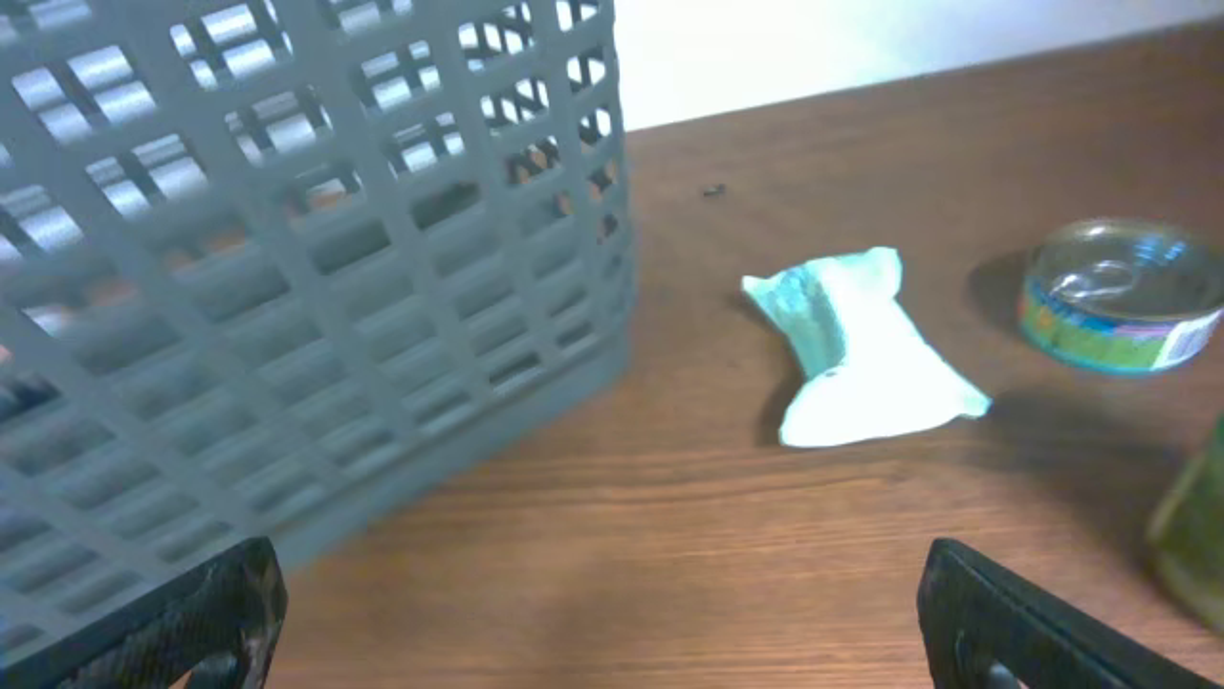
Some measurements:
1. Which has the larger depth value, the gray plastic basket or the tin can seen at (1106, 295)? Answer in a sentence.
From the camera's viewpoint, the farther of the gray plastic basket and the tin can seen at (1106, 295) is the tin can.
